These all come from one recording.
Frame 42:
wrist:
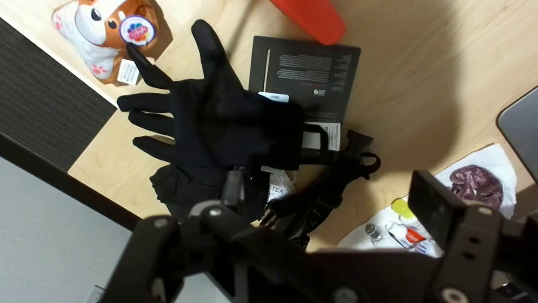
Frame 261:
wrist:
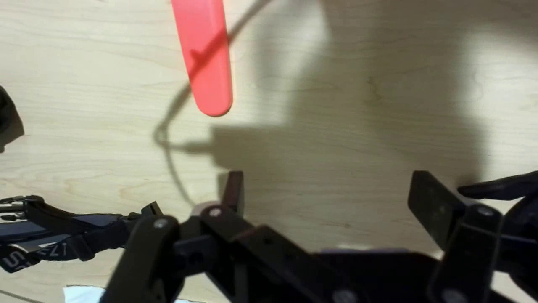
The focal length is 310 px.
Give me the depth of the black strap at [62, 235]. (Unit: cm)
36.6 centimeters
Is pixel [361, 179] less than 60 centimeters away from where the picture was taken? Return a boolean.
true
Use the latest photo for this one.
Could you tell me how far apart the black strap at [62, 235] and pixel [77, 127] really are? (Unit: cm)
13.6 centimeters
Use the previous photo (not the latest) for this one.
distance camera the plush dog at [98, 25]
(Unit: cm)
34.3 centimeters
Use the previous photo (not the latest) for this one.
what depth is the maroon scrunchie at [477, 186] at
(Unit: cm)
43.6 centimeters
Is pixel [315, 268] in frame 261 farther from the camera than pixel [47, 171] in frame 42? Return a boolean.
false
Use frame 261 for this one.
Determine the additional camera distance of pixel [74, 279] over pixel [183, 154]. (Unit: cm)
9.5 centimeters
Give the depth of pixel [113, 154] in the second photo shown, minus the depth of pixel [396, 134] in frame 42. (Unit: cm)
-7.7 centimeters
